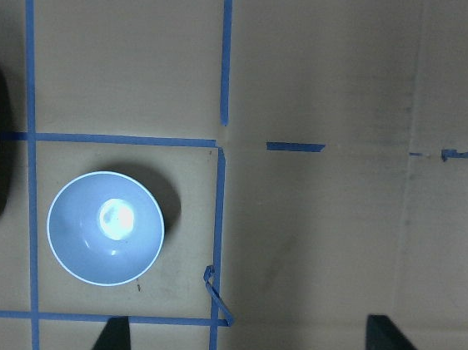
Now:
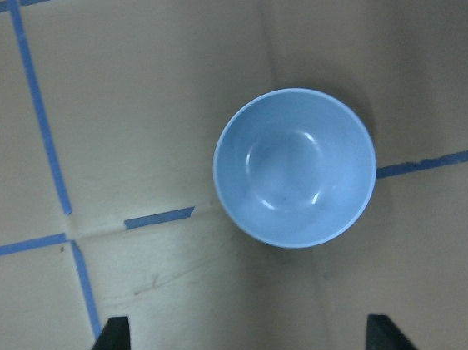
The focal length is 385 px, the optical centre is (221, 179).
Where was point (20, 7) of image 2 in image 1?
out of view
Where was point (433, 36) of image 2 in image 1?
out of view
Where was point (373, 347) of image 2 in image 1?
on the gripper
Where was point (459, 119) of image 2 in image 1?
out of view
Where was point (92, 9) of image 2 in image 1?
out of view
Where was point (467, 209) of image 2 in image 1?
out of view
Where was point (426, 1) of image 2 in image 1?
out of view
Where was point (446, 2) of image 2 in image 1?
out of view
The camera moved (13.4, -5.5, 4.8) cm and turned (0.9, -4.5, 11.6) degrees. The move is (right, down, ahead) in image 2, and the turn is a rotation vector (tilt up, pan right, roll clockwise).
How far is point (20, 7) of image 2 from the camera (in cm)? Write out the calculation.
Match in image 1: out of view, so can't triangulate
Estimated depth ≈ 41.4 cm
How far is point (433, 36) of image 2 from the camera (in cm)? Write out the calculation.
Match in image 1: out of view, so can't triangulate
Estimated depth ≈ 39.7 cm
